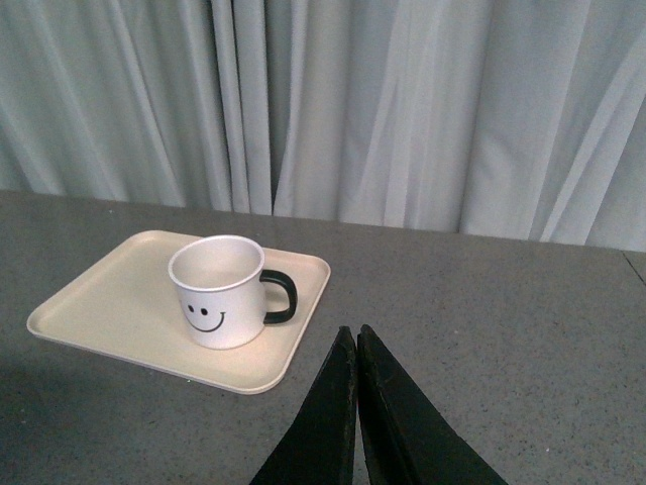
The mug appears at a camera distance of 44 centimeters.
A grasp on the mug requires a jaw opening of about 10 centimeters.
